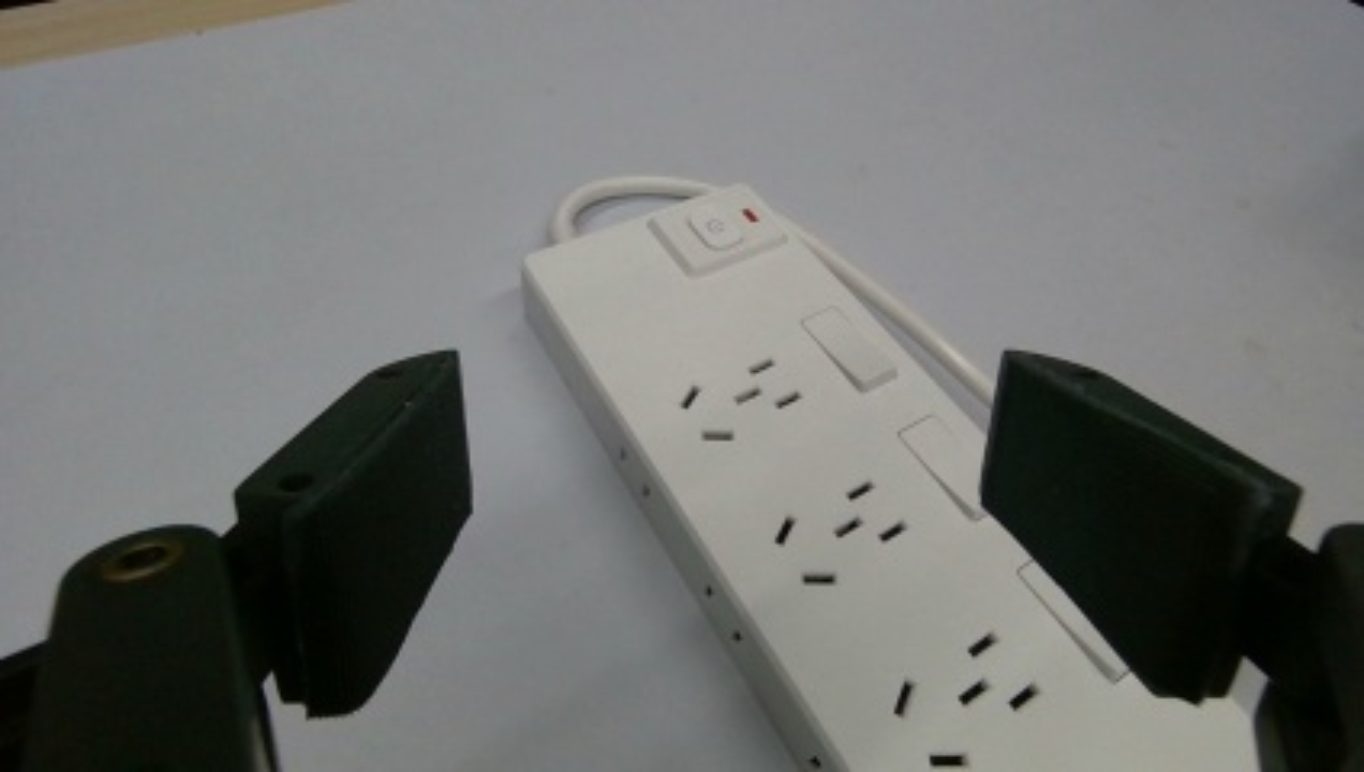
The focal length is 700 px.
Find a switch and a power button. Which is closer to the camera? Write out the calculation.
Switch: at (863, 361), depth ~ 19.7 cm
Power button: at (718, 226), depth ~ 22.5 cm
Compare the depths: 19.7 < 22.5
Closer: switch
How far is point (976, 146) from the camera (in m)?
0.303
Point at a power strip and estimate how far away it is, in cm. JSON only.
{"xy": [924, 664], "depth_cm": 15.3}
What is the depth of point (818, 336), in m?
0.204
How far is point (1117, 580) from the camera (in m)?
0.081
